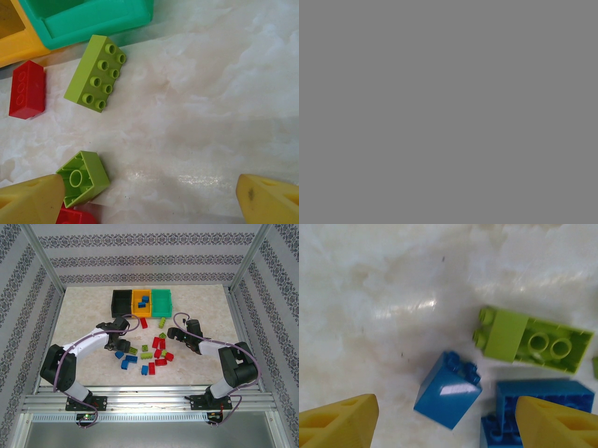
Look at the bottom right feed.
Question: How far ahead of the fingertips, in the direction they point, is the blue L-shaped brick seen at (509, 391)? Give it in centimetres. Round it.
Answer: Looks like 4 cm.

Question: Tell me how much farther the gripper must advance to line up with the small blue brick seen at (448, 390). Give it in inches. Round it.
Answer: Something like 1 in.

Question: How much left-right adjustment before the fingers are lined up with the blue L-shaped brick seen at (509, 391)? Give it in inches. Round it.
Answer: Roughly 2 in to the right.

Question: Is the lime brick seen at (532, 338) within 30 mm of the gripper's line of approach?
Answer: nope

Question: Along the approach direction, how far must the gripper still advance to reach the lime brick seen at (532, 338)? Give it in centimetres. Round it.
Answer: 4 cm along the approach axis.

